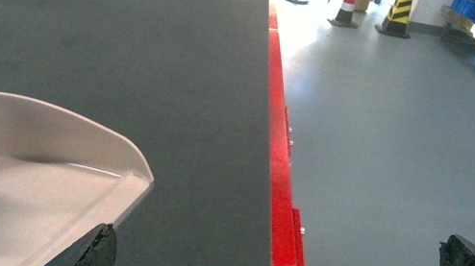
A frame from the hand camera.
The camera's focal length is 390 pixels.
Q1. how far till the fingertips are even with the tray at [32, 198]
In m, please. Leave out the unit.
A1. 0.142

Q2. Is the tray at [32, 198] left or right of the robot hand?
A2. left

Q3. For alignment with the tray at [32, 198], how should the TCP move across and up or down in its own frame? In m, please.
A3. left by 0.168 and down by 0.119

